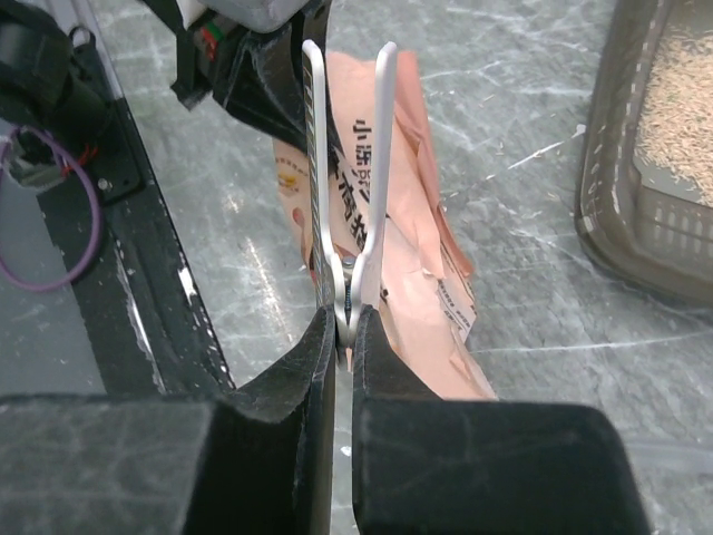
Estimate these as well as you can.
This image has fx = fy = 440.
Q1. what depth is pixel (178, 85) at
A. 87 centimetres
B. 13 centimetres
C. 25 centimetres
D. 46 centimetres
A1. C. 25 centimetres

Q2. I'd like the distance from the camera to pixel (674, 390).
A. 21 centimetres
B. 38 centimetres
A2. B. 38 centimetres

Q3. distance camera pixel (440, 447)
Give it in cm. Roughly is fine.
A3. 3 centimetres.

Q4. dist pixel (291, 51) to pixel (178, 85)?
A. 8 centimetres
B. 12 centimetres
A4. A. 8 centimetres

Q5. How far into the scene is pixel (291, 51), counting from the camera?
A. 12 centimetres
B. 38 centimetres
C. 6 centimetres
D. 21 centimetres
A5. D. 21 centimetres

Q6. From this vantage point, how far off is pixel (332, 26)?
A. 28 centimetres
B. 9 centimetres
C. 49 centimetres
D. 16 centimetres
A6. C. 49 centimetres

